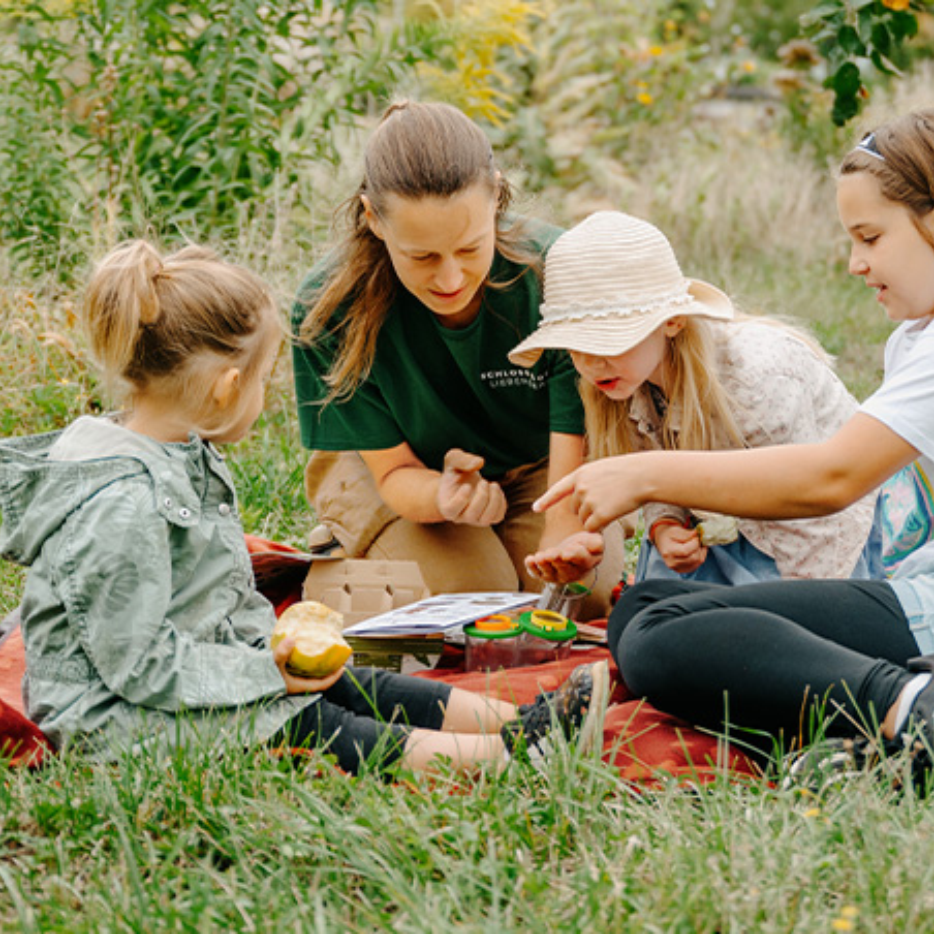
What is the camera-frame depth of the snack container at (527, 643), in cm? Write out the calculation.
Opposite edges: (465, 646), (577, 630)
True size across the line of sight ≈ 22.9 cm
Size in pixels = √((577 − 465)² + (646 − 630)²) = 113 px
Focal length ≈ 1530 px
Depth = focal length × true size ÷ size in pixels = 1530 × 22.9 ÷ 113 = 310.1 cm
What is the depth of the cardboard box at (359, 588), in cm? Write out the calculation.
Opposite edges: (303, 592), (430, 592)
True size across the line of sight ≈ 29.0 cm
Size in pixels = 430 − 303 = 127 px
Depth = focal length × true size ÷ size in pixels = 1530 × 29.0 ÷ 127 = 349.4 cm
